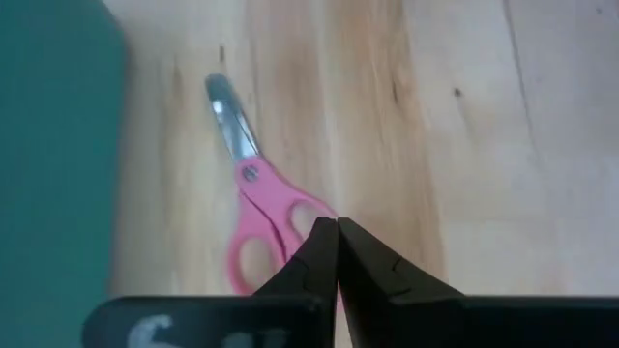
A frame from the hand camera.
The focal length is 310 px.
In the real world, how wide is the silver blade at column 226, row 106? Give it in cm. 1.5 cm
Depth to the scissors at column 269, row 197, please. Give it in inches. 5.8 in
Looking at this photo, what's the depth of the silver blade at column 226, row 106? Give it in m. 0.159 m
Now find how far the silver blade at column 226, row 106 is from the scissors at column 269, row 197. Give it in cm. 5.2 cm
